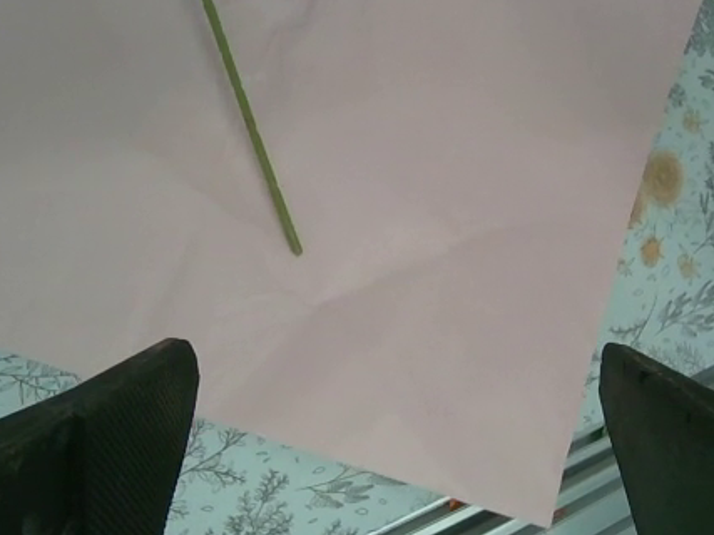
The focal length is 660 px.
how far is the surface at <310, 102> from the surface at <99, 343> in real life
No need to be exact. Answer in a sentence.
The estimated distance from the surface at <310, 102> to the surface at <99, 343> is 164 mm.

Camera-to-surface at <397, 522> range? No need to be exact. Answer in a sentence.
The camera is separated from the surface at <397, 522> by 377 mm.

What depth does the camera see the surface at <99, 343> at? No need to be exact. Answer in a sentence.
Seen from the camera, the surface at <99, 343> lies at a depth of 317 mm.

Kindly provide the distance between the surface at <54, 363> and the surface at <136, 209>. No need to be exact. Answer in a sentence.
The segment joining the surface at <54, 363> and the surface at <136, 209> has a length of 81 mm.

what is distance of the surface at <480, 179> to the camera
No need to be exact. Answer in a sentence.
From the viewpoint of this photo, the surface at <480, 179> is 401 mm away.

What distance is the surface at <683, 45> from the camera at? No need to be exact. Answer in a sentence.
The distance between the camera and the surface at <683, 45> comes out to 473 mm.

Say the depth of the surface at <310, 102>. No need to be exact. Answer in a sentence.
The photo places the surface at <310, 102> at a depth of 359 mm.

